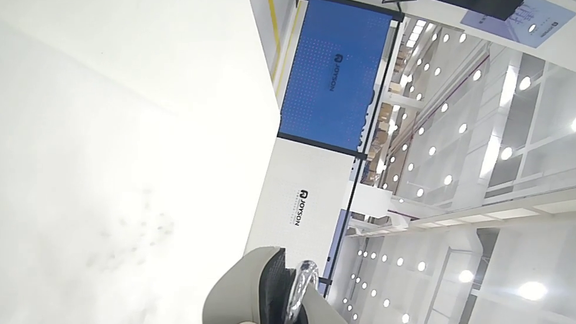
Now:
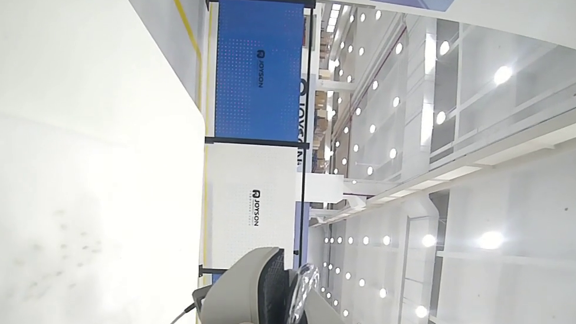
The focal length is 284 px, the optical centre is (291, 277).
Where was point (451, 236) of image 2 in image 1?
[490, 277]
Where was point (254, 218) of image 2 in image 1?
[296, 218]
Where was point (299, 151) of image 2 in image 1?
[355, 161]
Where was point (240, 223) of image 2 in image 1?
[282, 220]
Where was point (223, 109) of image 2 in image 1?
[290, 106]
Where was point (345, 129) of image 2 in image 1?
[404, 146]
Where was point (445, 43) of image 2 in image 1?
[527, 79]
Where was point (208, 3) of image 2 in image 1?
[298, 0]
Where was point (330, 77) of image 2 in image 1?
[400, 92]
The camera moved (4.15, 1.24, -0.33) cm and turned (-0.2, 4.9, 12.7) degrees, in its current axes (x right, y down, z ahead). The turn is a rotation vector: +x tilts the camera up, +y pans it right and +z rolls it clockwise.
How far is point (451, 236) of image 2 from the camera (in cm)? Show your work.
Same point in image 1: (490, 277)
Lens distortion: too large to triangulate
Estimated depth ≈ 471.9 cm
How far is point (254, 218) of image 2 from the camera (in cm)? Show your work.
Same point in image 1: (296, 218)
Lens distortion: small
With the camera's turn undone = (296, 218) rotated by (0.2, -4.9, -12.7) degrees = (259, 220)
Parallax in x = 259 - 254 = 5 px, too small to triangulate
Estimated depth ≈ 309.7 cm
